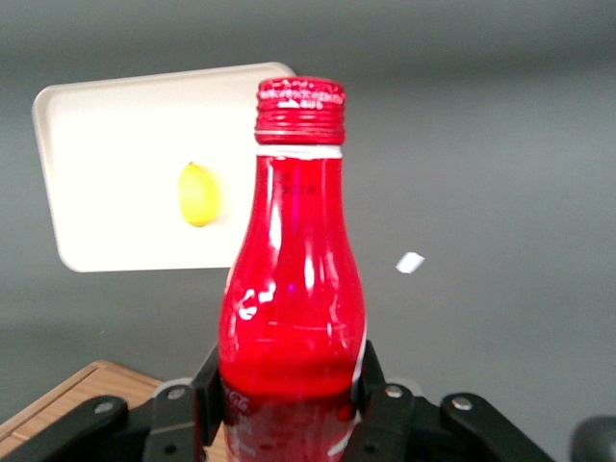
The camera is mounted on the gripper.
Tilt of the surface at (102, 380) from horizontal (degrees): 87
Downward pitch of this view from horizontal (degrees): 77
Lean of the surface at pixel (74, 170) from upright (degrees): 90
